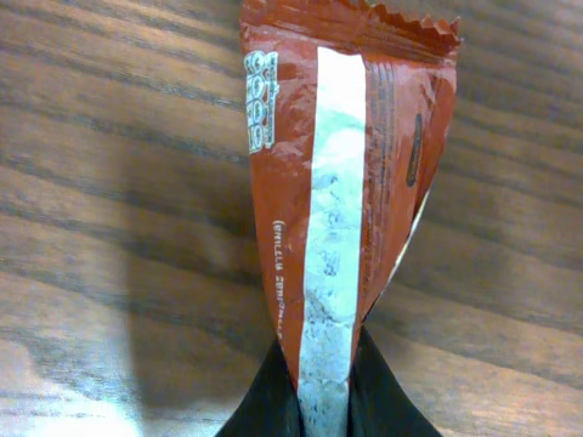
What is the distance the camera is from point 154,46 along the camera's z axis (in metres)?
0.094

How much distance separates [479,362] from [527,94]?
0.075m

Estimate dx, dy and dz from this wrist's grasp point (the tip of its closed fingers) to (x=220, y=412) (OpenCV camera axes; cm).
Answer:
(-2.3, 1.4, 0.4)

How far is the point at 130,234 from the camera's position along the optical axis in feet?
0.311

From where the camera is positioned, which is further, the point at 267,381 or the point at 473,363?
the point at 473,363

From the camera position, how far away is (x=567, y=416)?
10.9 cm

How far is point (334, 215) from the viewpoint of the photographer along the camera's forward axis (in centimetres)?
7.0

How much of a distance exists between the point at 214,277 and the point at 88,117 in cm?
4.7

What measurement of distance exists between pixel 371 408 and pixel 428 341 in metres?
0.052

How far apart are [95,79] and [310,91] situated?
0.055 meters

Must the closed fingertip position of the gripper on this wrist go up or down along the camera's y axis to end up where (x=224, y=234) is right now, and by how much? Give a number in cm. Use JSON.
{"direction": "up", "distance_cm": 3.0}

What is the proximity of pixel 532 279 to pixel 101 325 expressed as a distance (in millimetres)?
113

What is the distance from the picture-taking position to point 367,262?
71mm

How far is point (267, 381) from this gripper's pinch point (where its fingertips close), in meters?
0.029

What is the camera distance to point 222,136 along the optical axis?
96 mm

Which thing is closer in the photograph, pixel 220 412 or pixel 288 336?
pixel 288 336

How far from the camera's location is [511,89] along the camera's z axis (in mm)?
103

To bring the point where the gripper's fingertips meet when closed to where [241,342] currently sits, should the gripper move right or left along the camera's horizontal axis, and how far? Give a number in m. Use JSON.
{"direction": "left", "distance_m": 0.018}

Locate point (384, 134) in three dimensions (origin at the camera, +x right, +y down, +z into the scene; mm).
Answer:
(17, -15, 71)

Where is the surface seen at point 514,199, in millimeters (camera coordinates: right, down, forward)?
(61, -5, 105)

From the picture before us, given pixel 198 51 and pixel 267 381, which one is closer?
pixel 267 381

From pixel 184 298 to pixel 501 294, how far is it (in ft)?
0.276

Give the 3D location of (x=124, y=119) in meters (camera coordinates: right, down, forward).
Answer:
(-0.039, -0.023, 0.094)

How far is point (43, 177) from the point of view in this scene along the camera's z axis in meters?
0.092

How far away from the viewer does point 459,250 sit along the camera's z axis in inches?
4.08
